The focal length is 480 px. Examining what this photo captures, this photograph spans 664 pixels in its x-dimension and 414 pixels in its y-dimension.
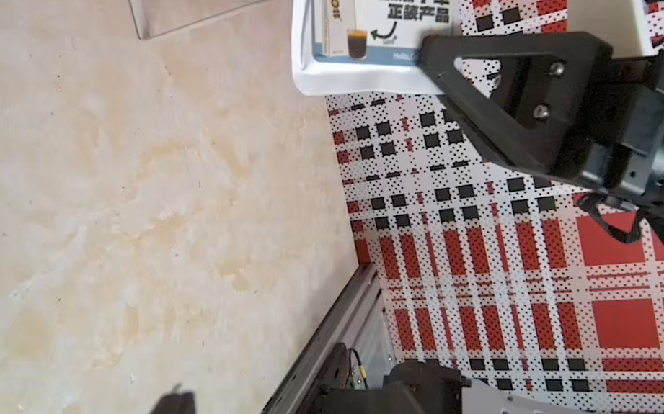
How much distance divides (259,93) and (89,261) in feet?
0.912

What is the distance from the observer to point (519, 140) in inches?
9.79

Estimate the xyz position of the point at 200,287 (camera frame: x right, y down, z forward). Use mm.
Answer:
(-104, 57, 381)

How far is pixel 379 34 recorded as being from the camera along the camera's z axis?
22.7cm

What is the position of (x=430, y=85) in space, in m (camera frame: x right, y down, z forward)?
(0.049, -0.059, 0.248)

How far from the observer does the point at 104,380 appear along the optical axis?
0.286m

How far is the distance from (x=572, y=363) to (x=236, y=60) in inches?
24.69

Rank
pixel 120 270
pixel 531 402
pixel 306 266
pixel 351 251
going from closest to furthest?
pixel 120 270
pixel 531 402
pixel 306 266
pixel 351 251

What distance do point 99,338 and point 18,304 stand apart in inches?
2.23

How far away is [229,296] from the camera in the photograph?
1.374 feet

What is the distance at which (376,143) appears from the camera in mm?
765

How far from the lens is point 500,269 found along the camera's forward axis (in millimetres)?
761

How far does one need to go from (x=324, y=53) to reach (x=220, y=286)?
0.809 feet

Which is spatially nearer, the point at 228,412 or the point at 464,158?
the point at 228,412

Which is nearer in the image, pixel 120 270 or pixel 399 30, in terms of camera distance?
pixel 399 30

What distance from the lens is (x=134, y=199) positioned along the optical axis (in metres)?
0.318

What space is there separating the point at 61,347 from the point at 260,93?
1.053ft

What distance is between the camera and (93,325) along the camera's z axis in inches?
10.98

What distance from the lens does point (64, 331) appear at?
261 millimetres

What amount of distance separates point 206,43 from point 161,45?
2.67 inches

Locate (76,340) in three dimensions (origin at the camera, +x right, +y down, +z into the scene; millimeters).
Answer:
(-143, 69, 268)

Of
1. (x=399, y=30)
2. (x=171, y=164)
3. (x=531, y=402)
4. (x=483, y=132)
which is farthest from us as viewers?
(x=531, y=402)

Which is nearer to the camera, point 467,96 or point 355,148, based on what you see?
point 467,96
